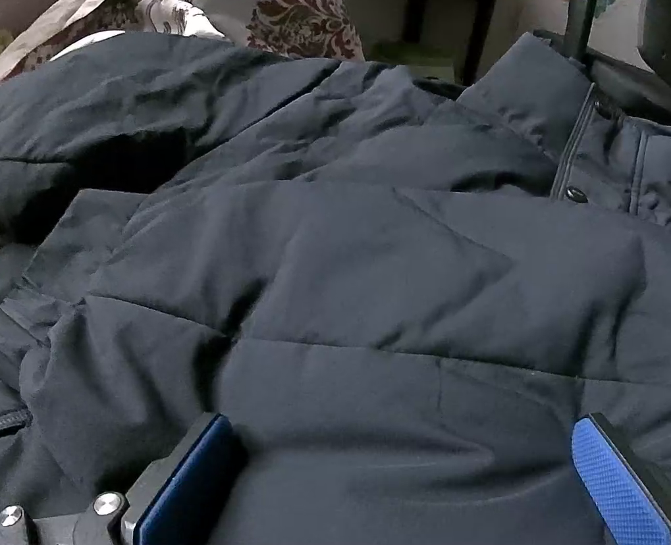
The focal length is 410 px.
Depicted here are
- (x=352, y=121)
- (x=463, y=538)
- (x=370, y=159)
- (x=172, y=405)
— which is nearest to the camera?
(x=463, y=538)

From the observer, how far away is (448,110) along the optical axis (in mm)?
247

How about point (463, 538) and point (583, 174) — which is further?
point (583, 174)

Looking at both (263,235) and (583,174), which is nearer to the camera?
(263,235)

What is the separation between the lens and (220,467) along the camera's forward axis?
98 millimetres

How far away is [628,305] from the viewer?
0.373 feet

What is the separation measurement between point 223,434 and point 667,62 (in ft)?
2.64

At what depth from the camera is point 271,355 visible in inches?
4.96

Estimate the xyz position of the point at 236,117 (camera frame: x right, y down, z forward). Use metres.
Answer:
(-0.067, -0.100, 0.244)

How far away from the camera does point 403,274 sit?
0.13 meters

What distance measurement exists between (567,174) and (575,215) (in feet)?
0.33

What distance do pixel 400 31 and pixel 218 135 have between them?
5.252 feet

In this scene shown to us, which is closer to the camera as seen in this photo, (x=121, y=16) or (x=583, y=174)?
(x=583, y=174)

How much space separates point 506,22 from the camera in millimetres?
1292

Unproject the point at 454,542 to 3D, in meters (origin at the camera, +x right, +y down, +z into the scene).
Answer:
(0.026, 0.063, 0.076)

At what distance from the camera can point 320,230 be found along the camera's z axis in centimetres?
14.5

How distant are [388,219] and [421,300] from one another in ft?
0.12

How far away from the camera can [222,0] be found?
33.9cm

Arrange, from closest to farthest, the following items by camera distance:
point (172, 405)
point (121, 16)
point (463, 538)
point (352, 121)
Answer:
point (463, 538) → point (172, 405) → point (352, 121) → point (121, 16)

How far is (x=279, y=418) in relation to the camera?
111mm

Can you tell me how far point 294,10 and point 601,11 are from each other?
1.36 meters

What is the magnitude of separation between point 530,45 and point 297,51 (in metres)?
0.26

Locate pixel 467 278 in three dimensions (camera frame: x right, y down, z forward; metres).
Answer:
(0.043, 0.002, 0.126)
